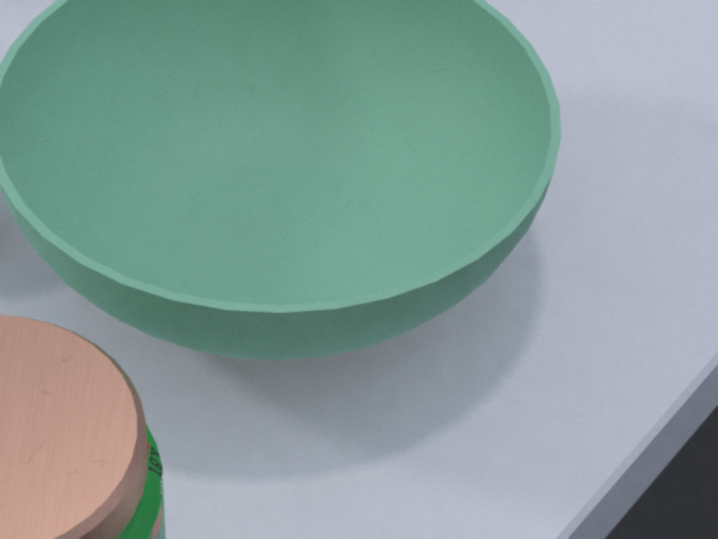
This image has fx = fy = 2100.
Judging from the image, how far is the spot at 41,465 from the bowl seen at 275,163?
approximately 0.239 meters

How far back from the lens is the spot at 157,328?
approximately 0.598 meters

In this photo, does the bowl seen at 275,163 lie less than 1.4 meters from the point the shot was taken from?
yes

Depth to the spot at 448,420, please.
approximately 0.629 meters

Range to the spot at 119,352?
approximately 0.644 meters

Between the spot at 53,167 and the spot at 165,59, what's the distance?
approximately 0.063 meters

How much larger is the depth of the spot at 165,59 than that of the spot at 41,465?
approximately 0.223 meters

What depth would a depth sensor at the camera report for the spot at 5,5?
approximately 0.765 meters

